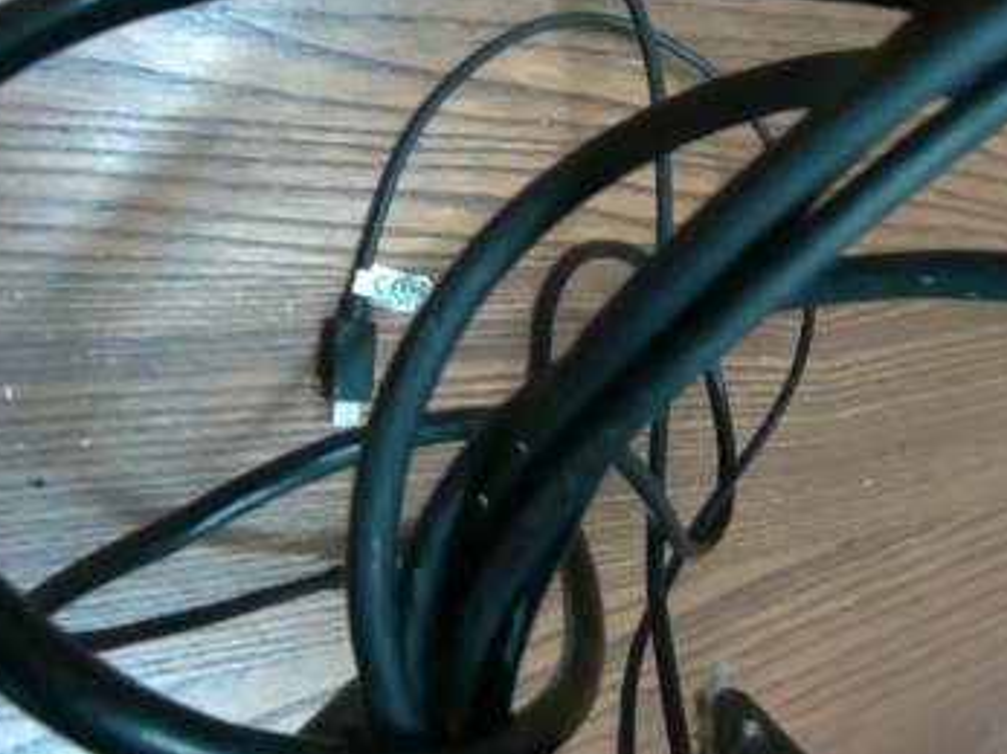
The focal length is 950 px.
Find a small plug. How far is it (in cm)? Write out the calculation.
Position in the image: (346, 346)
Opposite edges: (348, 308), (348, 427)
Size in the image = 427 - 308 = 119 px
Physical size ≈ 3.2 cm
Depth = focal length * physical size / size in the image = 950 * 3.2 / 119 = 25.5 cm
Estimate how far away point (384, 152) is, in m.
0.239
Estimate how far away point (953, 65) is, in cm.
6.6
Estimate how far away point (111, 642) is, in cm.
22.9
